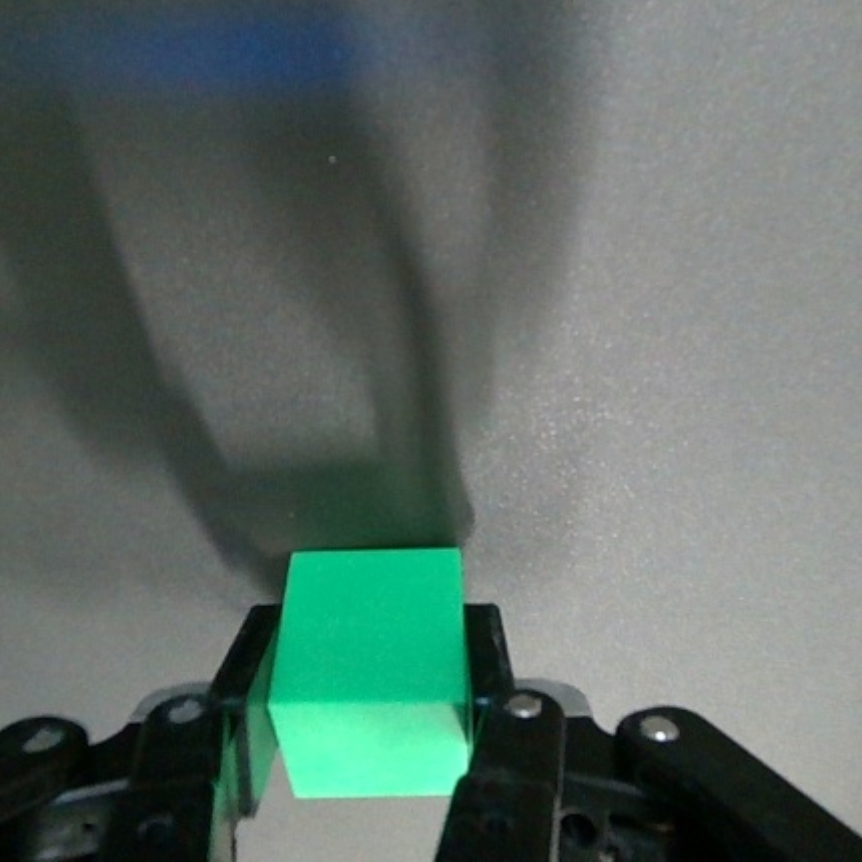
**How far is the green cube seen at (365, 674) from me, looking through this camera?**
The camera is 0.14 metres from the green cube seen at (365, 674).

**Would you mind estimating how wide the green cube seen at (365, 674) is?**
It's about 0.03 metres across.

